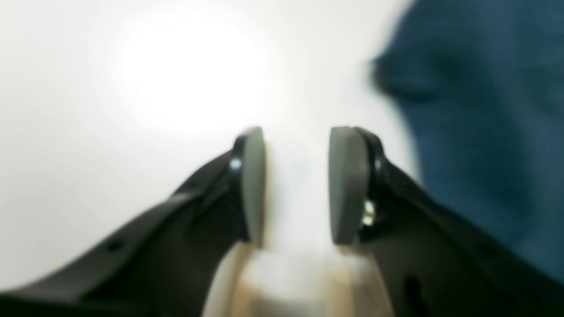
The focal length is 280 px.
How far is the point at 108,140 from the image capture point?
123mm

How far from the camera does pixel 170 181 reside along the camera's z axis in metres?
0.123

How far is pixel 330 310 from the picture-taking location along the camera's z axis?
0.412 feet

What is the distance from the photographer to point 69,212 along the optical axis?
4.74 inches

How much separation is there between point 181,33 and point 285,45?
0.157ft

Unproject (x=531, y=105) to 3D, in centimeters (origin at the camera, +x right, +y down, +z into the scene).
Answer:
(13.2, -2.8, 13.6)

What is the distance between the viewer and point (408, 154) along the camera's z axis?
0.438 ft

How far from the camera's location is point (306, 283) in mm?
126

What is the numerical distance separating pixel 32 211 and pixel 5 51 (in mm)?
69

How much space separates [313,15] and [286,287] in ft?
0.429

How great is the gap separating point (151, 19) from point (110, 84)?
0.035 meters

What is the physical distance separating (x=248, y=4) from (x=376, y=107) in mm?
79

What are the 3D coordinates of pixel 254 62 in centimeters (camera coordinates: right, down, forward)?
(-1.3, -4.5, 13.2)

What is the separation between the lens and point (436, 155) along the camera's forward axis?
0.133 metres

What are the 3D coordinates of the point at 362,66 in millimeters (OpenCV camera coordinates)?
(40, -46, 135)

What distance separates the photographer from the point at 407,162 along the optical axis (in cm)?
13.3

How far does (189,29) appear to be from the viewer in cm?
13.1

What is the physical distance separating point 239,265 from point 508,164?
0.452 ft
